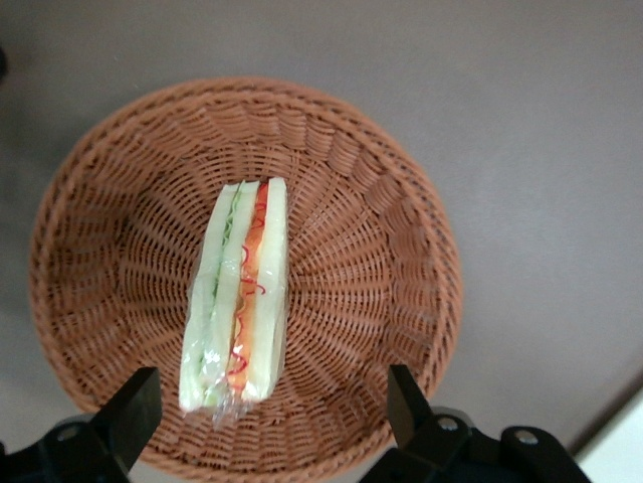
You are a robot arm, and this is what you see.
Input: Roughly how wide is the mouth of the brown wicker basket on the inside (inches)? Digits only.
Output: 10.6
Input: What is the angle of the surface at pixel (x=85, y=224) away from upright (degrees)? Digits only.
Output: 33
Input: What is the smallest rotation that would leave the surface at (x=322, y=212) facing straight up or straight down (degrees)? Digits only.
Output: 5
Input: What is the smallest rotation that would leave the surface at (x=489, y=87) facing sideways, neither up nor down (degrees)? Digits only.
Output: 90
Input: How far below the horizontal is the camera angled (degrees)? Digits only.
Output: 80
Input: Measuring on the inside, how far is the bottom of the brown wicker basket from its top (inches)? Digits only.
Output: 1.8
